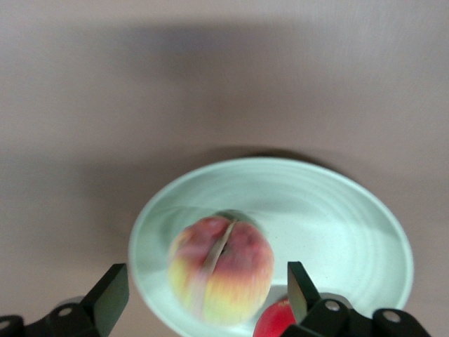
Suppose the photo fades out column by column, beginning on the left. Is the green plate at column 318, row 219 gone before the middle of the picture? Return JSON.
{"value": "no"}
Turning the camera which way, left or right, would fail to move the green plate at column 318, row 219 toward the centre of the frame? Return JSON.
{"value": "left"}
